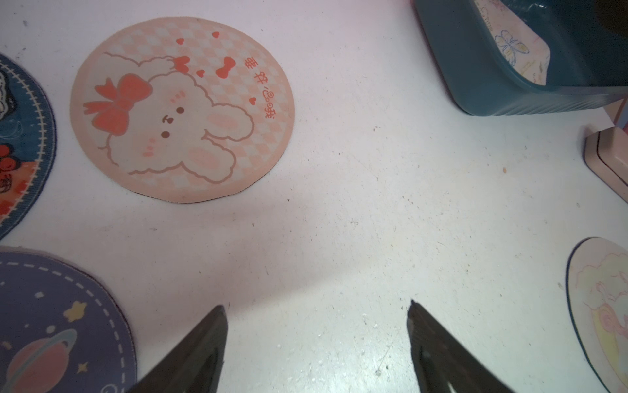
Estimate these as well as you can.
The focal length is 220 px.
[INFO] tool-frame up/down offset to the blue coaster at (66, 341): down: 5 centimeters
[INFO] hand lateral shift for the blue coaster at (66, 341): left: 15 centimeters
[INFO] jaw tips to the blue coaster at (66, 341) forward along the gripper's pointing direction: 2 centimeters
